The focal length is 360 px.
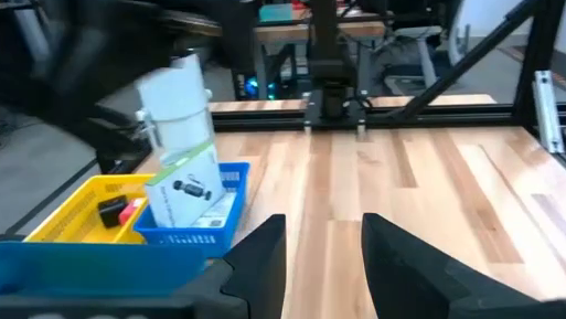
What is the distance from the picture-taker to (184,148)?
25.26 inches

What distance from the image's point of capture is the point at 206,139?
66.3 centimetres

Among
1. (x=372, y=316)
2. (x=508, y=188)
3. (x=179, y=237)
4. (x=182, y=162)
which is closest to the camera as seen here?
(x=372, y=316)

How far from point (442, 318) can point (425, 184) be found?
1.735ft

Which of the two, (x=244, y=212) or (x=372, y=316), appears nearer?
(x=372, y=316)

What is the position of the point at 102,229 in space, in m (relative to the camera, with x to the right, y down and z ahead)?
(-0.258, 0.100, 0.514)

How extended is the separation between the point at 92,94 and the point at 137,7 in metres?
0.06

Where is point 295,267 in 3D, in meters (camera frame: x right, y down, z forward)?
(0.015, 0.130, 0.426)

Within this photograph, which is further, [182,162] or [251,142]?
[251,142]

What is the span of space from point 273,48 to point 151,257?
199.6 centimetres

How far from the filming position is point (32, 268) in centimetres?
40.4

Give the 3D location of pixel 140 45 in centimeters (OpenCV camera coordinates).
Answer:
(-8.2, -6.5, 20.8)

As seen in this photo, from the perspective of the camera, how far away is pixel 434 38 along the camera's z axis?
79.39 inches

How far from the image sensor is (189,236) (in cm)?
41.4

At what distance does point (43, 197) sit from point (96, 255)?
2.45 m

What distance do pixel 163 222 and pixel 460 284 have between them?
0.41 meters

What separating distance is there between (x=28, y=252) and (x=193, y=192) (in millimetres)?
189

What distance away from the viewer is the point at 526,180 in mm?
540

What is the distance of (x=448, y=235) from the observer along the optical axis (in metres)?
0.45

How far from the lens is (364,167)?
2.019ft

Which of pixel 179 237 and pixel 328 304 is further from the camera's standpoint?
pixel 179 237

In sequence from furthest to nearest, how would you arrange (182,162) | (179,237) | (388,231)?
(182,162)
(179,237)
(388,231)

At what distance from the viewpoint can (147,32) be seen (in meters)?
0.20
